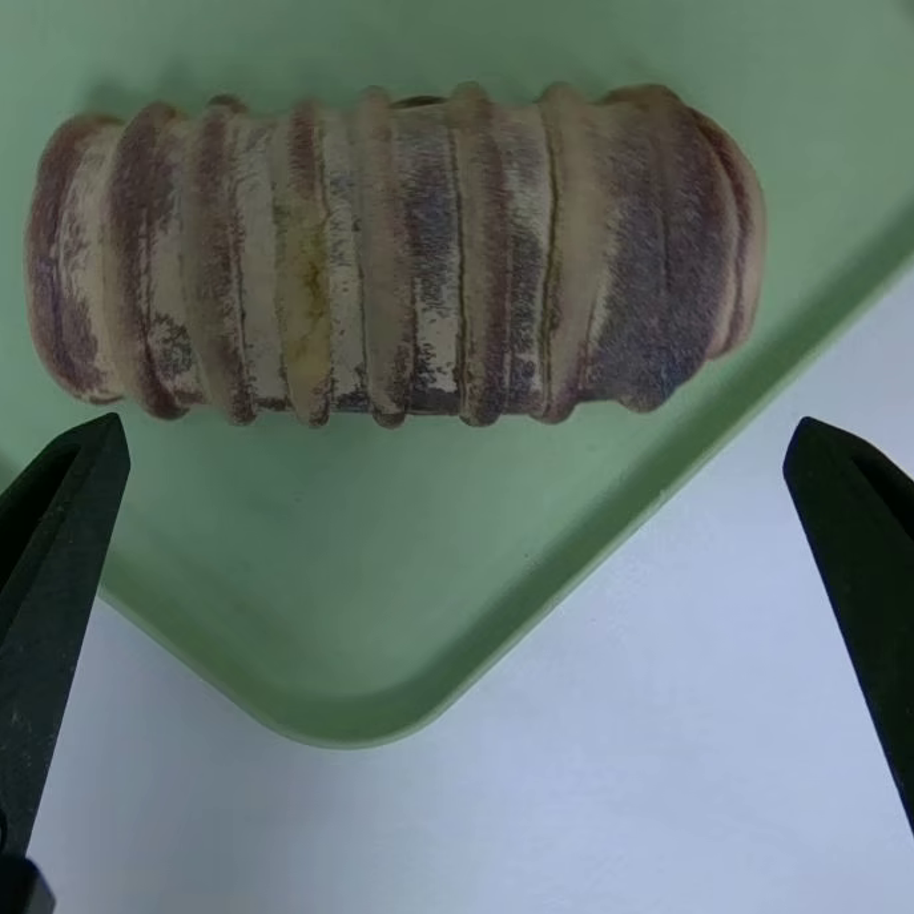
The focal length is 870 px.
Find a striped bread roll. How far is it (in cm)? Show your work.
Position in the image: (470, 257)
Edge pixels: (27, 260), (763, 249)
Span in the image = √((763 - 27)² + (260 - 249)²) = 736 px
True span ≈ 14.4 cm
Distance = focal length · true span / span in the image = 870 · 14.4 / 736 = 17.0 cm
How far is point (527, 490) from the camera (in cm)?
22.0
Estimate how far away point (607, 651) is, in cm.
23.5
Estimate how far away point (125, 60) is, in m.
0.19
